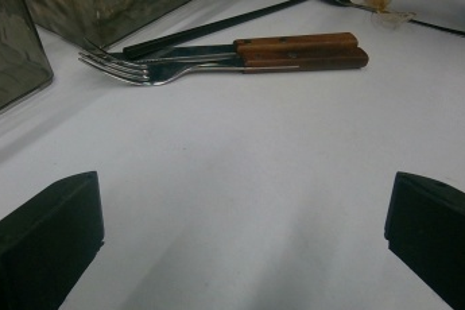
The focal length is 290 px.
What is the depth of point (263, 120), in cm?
18.4
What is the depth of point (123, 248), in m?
0.127
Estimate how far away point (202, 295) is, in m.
0.119
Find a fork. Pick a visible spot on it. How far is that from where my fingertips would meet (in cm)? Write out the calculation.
Where the fingertips would meet: pixel (241, 181), depth ≈ 11.4 cm
Fork: pixel (138, 73), depth ≈ 19.3 cm
Forward = object depth - fingertip depth = 19.3 - 11.4 = 7.9 cm
Right of the fingertips ≈ -6.2 cm
Down from the fingertips ≈ -6.6 cm
Total distance = sqrt(forward^2 + right^2 + down^2) = sqrt(7.9^2 + (-6.2)^2 + (-6.6)^2) = 12.0 cm
